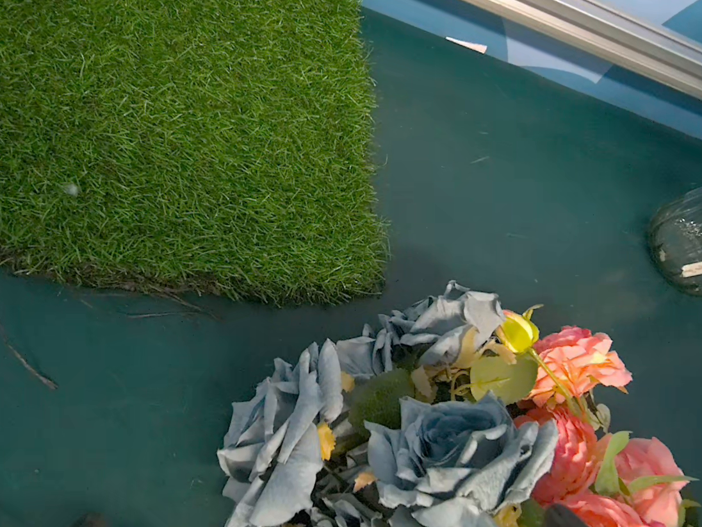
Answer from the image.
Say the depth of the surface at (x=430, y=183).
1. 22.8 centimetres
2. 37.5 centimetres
2
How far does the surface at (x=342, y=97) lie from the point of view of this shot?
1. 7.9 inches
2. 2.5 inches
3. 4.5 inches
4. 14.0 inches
4
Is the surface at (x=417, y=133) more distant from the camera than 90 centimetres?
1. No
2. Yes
1
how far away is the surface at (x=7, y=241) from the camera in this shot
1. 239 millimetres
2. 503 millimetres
1
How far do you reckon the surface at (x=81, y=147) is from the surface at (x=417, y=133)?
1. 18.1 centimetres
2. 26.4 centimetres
2
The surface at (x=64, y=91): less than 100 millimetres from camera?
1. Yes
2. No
2
